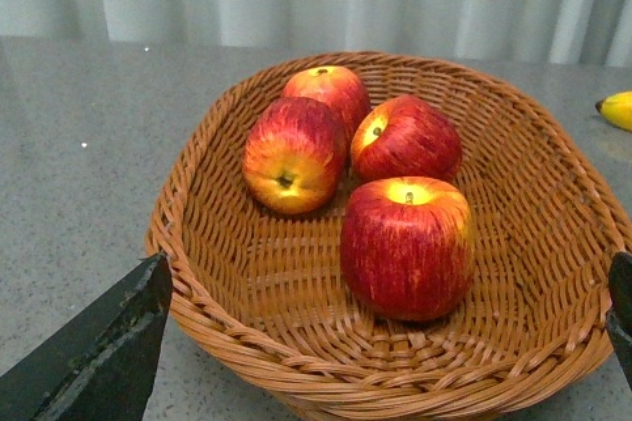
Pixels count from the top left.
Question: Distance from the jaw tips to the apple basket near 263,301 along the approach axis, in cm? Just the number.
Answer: 12.0

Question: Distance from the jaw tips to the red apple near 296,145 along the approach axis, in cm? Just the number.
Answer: 19.1

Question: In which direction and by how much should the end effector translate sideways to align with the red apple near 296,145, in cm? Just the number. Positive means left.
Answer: 3.1

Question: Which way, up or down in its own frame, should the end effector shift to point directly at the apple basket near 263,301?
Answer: down

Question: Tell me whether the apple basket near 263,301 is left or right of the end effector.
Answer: left

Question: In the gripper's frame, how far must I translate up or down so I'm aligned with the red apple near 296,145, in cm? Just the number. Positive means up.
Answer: -8.1

